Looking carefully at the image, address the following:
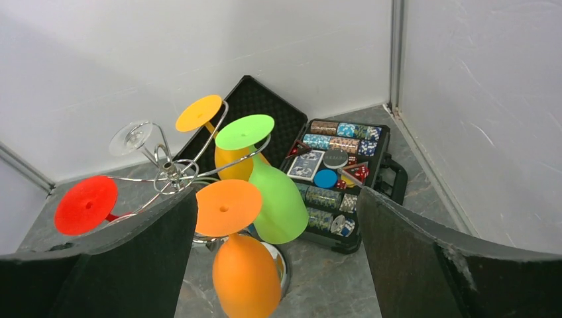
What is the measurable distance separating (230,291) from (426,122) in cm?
60.2

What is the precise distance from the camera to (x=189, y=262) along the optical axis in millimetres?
631

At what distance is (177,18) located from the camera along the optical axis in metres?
0.66

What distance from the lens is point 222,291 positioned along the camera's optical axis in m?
0.32

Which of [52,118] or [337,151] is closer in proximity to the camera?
[337,151]

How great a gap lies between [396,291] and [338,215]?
464 mm

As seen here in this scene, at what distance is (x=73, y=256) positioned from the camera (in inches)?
2.45

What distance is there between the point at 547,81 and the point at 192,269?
0.66m

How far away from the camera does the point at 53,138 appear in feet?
2.86

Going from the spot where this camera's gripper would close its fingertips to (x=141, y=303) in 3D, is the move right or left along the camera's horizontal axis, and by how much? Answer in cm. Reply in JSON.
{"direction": "left", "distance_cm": 4.1}

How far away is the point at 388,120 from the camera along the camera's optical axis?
0.79 meters

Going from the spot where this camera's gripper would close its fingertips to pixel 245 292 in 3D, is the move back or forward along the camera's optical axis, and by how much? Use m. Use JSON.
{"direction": "forward", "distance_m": 0.161}

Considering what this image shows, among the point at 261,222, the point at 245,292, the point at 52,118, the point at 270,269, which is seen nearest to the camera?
the point at 245,292

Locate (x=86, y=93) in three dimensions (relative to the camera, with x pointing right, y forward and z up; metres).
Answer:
(-0.528, 0.776, 0.183)

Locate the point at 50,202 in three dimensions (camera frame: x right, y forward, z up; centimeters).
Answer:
(-73.4, 91.0, -13.6)

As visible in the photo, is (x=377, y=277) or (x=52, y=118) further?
(x=52, y=118)

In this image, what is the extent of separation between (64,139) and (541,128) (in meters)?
1.12

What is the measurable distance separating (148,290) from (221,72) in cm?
73.3

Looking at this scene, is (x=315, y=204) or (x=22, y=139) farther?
(x=22, y=139)

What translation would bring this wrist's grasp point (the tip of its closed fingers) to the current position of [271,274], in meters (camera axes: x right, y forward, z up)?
(-0.008, 0.183, -0.117)

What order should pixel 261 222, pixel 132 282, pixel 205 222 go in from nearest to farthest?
pixel 132 282 → pixel 205 222 → pixel 261 222

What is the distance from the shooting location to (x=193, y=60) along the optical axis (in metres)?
0.74

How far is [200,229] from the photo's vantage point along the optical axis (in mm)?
260

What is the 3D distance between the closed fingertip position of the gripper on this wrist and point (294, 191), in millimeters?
233

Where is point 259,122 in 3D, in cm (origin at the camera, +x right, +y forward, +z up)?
(-2.5, 35.2, 4.6)

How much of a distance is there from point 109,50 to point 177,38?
0.17m

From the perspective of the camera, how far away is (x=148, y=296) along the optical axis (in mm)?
93
